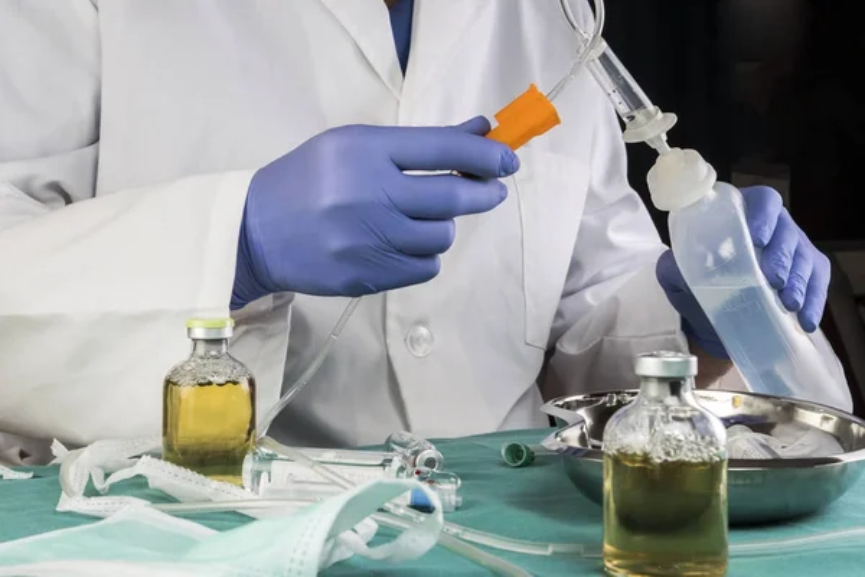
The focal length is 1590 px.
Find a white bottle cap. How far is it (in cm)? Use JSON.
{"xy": [679, 179], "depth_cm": 71.5}
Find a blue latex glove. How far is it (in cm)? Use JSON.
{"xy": [365, 209], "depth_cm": 75.8}
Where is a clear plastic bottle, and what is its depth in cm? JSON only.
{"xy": [741, 284], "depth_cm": 78.2}
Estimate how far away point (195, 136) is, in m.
0.909
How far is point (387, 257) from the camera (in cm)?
78.1
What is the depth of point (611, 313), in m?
1.012
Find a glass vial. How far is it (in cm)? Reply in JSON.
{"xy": [209, 406], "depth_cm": 69.6}
